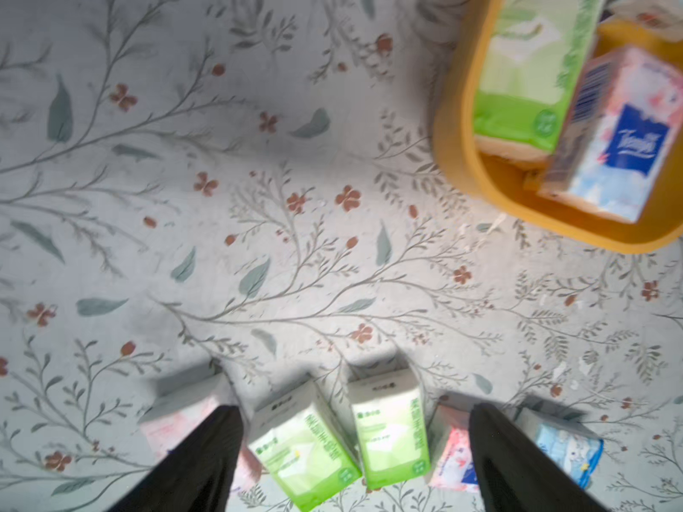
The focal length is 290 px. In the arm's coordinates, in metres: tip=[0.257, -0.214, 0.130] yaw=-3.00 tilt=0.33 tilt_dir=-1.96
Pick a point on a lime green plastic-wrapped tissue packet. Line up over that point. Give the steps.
Lime green plastic-wrapped tissue packet: pixel (298, 441)
Going straight down, the gripper lands at: (323, 298)
Error right in the picture ≈ -0.021 m
Error up in the picture ≈ -0.085 m
Picture right, in the arm's axes = (cos(yaw), sin(yaw)) = (cos(-3.00), sin(-3.00)) = (-0.990, -0.141)
Picture up, in the arm's axes = (-sin(yaw), cos(yaw)) = (0.141, -0.990)
Move = error right × picture right + error up × picture up = -0.021 × (-0.990, -0.141) + (-0.085) × (0.141, -0.990) = (0.009, 0.087) m
New position = tip + move = (0.257, -0.214) + (0.009, 0.087) = (0.266, -0.127) m
Length of the move = √(0.009² + 0.087²) = 0.087 m
Lined up before the move (within 0.02 m)? 0.087 ≥ 0.02, so no
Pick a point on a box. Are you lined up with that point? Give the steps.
Box: pixel (386, 397)
Going straight down, the gripper lands at: (323, 298)
Error right in the picture ≈ 0.040 m
Error up in the picture ≈ -0.061 m
Picture right, in the arm's axes = (cos(yaw), sin(yaw)) = (cos(-3.00), sin(-3.00)) = (-0.990, -0.141)
Picture up, in the arm's axes = (-sin(yaw), cos(yaw)) = (0.141, -0.990)
Move = error right × picture right + error up × picture up = 0.040 × (-0.990, -0.141) + (-0.061) × (0.141, -0.990) = (-0.048, 0.055) m
New position = tip + move = (0.257, -0.214) + (-0.048, 0.055) = (0.209, -0.159) m
Length of the move = √((-0.048)² + 0.055²) = 0.073 m
Lined up (within 0.02 m)? 0.073 ≥ 0.02, so no
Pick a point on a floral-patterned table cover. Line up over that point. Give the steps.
Floral-patterned table cover: pixel (202, 208)
Going straight down, the gripper lands at: (323, 298)
Error right in the picture ≈ -0.078 m
Error up in the picture ≈ 0.062 m
Picture right, in the arm's axes = (cos(yaw), sin(yaw)) = (cos(-3.00), sin(-3.00)) = (-0.990, -0.141)
Picture up, in the arm's axes = (-sin(yaw), cos(yaw)) = (0.141, -0.990)
Move = error right × picture right + error up × picture up = -0.078 × (-0.990, -0.141) + 0.062 × (0.141, -0.990) = (0.086, -0.050) m
New position = tip + move = (0.257, -0.214) + (0.086, -0.050) = (0.343, -0.264) m
Length of the move = √(0.086² + (-0.050)²) = 0.099 m
Lined up before the move (within 0.02 m)? 0.099 ≥ 0.02, so no
